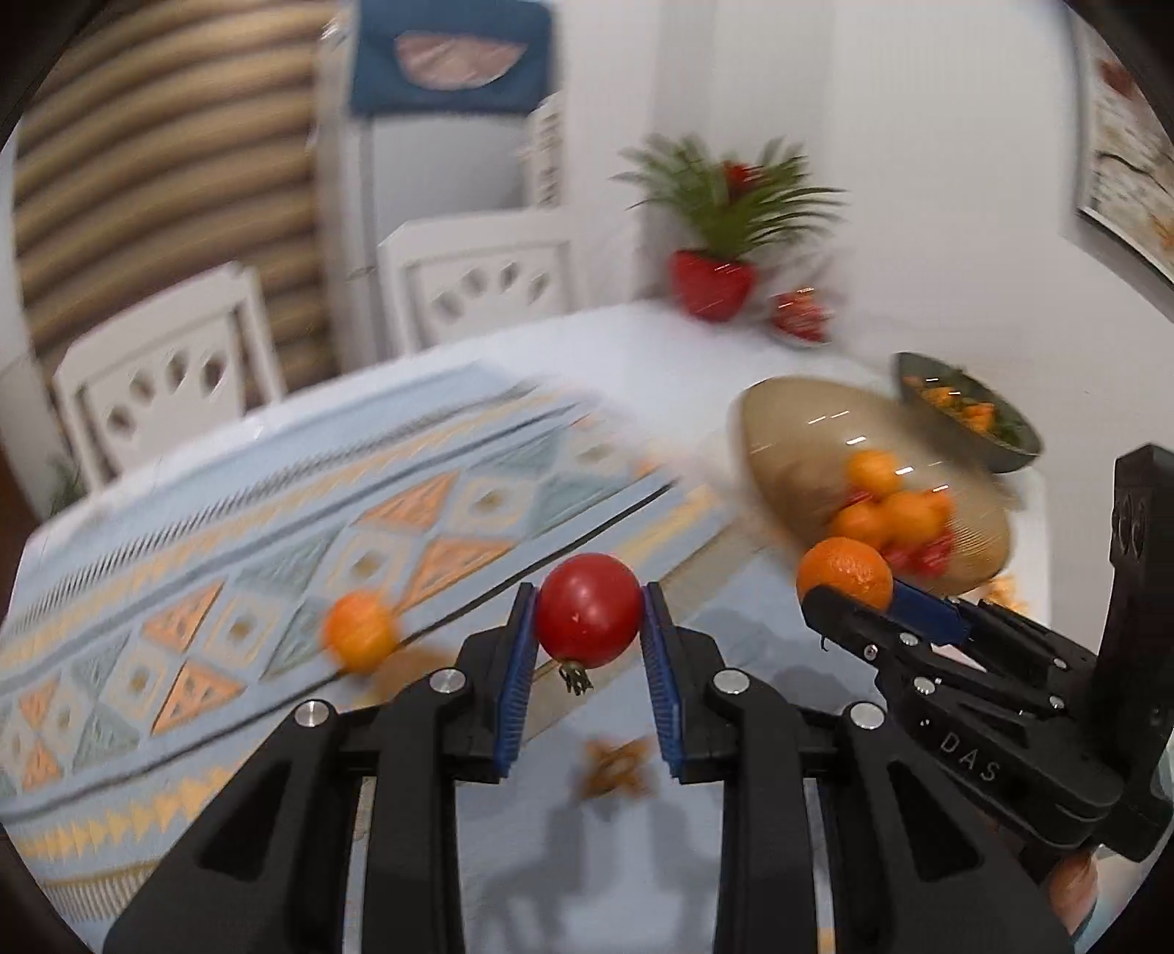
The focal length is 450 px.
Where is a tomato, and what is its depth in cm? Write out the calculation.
Position in the image: (588, 610)
Endpoints: (548, 653), (627, 568)
Apparent size = √((627 - 548)² + (653 - 568)²) = 116 px
Physical size ≈ 2.9 cm
Distance = focal length × physical size / apparent size = 450 × 2.9 / 116 = 11.2 cm
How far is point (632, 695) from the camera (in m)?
0.220
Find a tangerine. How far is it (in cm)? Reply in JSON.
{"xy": [845, 564], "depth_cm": 15.4}
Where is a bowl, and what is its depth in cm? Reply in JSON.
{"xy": [800, 428], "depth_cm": 40.5}
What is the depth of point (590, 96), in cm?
63.5
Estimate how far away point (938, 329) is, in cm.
55.3
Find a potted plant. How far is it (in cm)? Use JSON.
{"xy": [735, 207], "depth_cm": 59.8}
